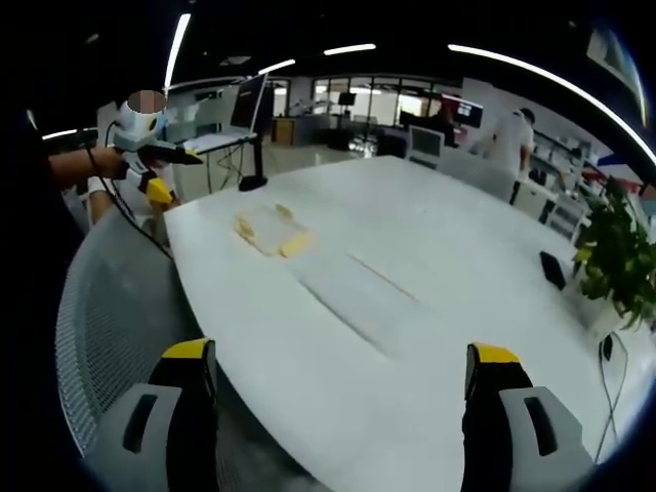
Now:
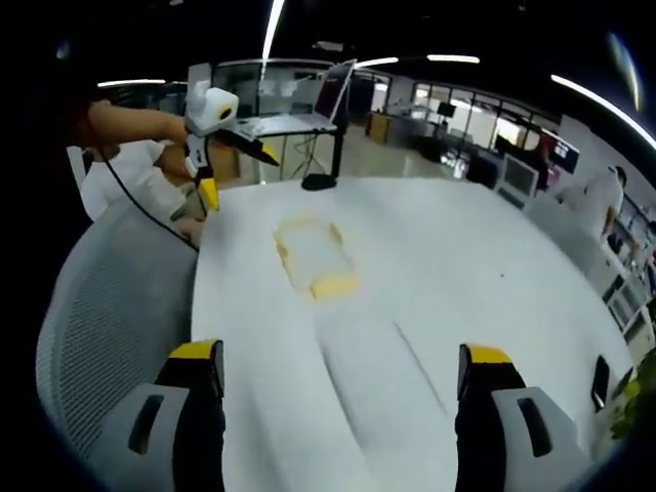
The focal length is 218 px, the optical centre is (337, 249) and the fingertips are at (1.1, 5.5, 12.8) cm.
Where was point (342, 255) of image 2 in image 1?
[296, 225]
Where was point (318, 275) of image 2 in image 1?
[282, 240]
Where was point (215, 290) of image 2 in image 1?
[200, 276]
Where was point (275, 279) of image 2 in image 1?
[244, 254]
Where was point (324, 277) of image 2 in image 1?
[288, 240]
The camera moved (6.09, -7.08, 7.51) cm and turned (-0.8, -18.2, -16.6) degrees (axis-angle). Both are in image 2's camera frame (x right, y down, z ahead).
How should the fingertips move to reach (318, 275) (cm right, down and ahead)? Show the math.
Match in image 1: (282, 240)
Lens distortion: small
Without the rotation = (282, 240) rotated by (0.8, 18.2, 16.6) degrees = (357, 232)
Shift in y = 232 - 275 = -43 px
Pixels from centre = 232 - 249 = -17 px
Depth = (focal length * move down - pixels from centre * move ahead) / shift = (218 * (-7.08) - (-17) * 7.51) / (-43) = (-1543.44 - (-127.67)) / (-43) = -1415.77 / (-43) = 32.9 cm
Right of the camera = (x - centre x) * depth / focal length = (318 - 337) * 32.9 / 218 = -2.9 cm
Down from the camera = (y - centre y) * depth / focal length = (275 - 249) * 32.9 / 218 = 3.9 cm
Offset = (right, down, depth) - fingertips = (-2.9, 3.9, 32.9) - (1.1, 5.5, 12.8) = (-4.0, -1.6, 20.1) cm
Between the fingers? no
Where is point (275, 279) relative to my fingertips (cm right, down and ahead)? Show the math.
Match in image 1: (244, 254)
Lens distortion: too large to triangulate
Depth by eye ≈ 31.9 cm
Right of the camera ≈ -9.4 cm
Down from the camera ≈ 4.5 cm
Offset = (right, down, depth) - fingertips = (-9.4, 4.5, 31.9) - (1.1, 5.5, 12.8) = (-10.5, -1.0, 19.1) cm
Between the fingers? no
